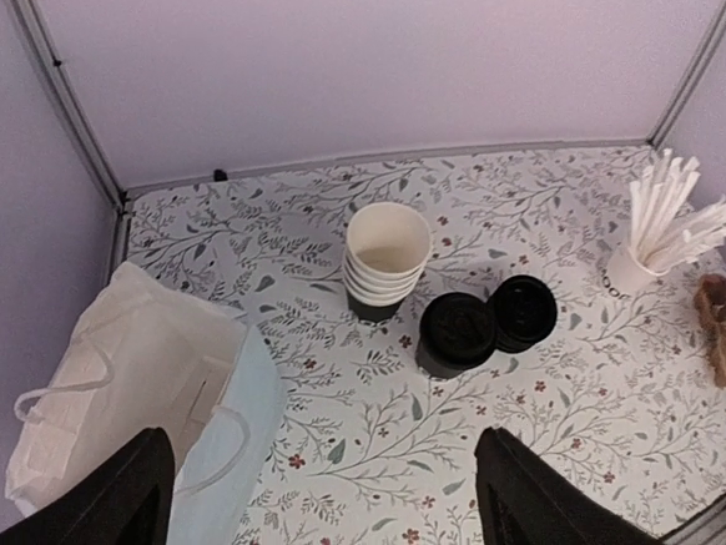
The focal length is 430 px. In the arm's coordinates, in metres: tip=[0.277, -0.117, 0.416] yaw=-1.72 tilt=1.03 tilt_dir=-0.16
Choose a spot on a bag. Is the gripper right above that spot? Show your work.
Bag: pixel (147, 361)
Where the gripper would land: (323, 483)
Error right in the image ≈ -0.174 m
Error up in the image ≈ 0.105 m
Image right, in the arm's axes = (cos(yaw), sin(yaw)) = (cos(-1.72), sin(-1.72)) = (-0.149, -0.989)
Image up, in the arm's axes = (-sin(yaw), cos(yaw)) = (0.989, -0.149)
Move = error right * image right + error up * image up = -0.174 * (-0.149, -0.989) + 0.105 * (0.989, -0.149) = (0.130, 0.156) m
Target = tip + move = (0.277, -0.117) + (0.130, 0.156) = (0.407, 0.039) m
Length of the move = sqrt(0.130^2 + 0.156^2) = 0.203 m
Lined up (within 0.02 m)? 0.203 >= 0.02, so no
